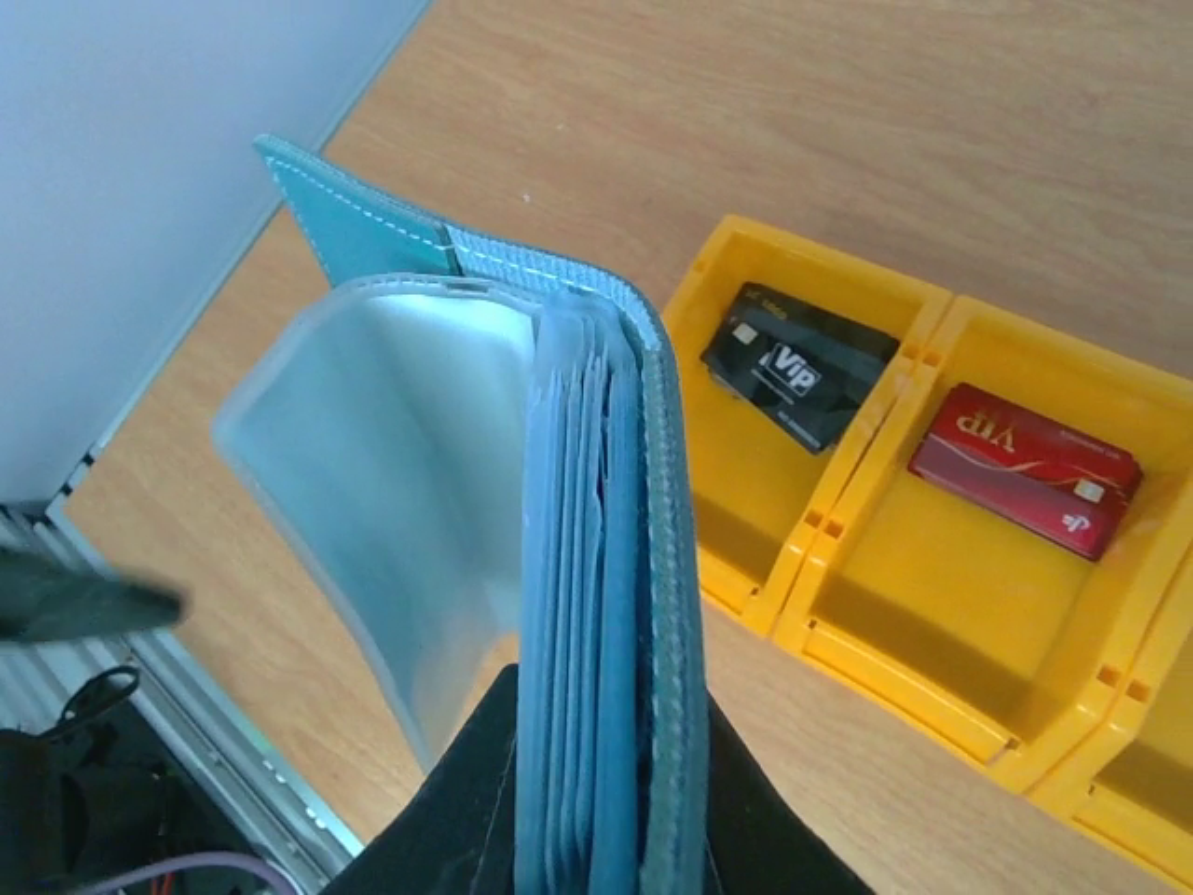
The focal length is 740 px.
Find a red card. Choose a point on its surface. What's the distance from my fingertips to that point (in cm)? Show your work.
Where the fingertips would meet: pixel (596, 702), depth ≈ 9.5 cm
Red card: pixel (1026, 470), depth ≈ 35.5 cm
Forward = object depth - fingertip depth = 35.5 - 9.5 = 26.0 cm
Right of the fingertips ≈ 21.2 cm
Down from the fingertips ≈ -2.0 cm
Distance = √(forward² + right² + down²) = √(26.0² + 21.2² + (-2.0)²) = 33.6 cm
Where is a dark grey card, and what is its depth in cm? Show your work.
Position in the image: (798, 364)
Edges: (763, 411), (822, 312)
Apparent span = √((822 - 763)² + (411 - 312)²) = 115 px
Actual span ≈ 6.3 cm
Depth = focal length × actual span / apparent span = 740 × 6.3 / 115 = 40.5 cm
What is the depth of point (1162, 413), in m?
0.305
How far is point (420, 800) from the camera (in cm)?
6.0
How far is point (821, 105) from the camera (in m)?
0.470
